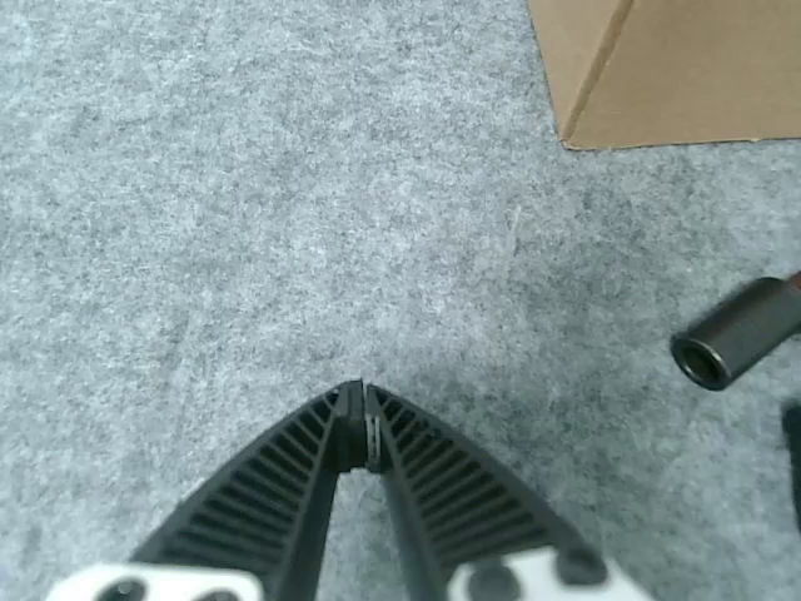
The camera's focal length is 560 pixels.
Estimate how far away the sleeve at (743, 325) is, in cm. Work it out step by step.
Actual size ≈ 1.9 cm
Endpoints: (725, 299), (765, 355)
Size in pixels = √((765 − 725)² + (355 − 299)²) = 69 px
Depth = focal length × actual size / size in pixels = 560 × 1.9 / 69 = 15.4 cm
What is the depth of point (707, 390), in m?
0.17
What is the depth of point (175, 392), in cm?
16.1
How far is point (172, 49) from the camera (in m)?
0.20
